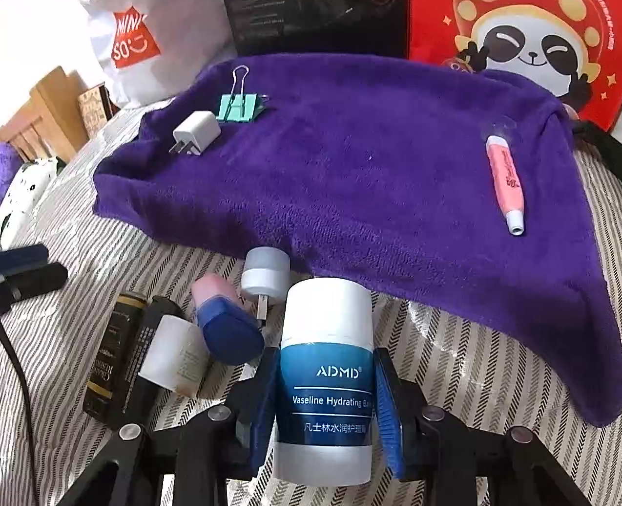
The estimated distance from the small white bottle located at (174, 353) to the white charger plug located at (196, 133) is eighteen centimetres.
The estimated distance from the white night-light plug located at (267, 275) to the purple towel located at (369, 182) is nine centimetres.
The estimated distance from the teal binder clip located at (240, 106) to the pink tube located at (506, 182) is twenty-two centimetres.
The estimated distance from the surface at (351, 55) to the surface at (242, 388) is twenty-eight centimetres.
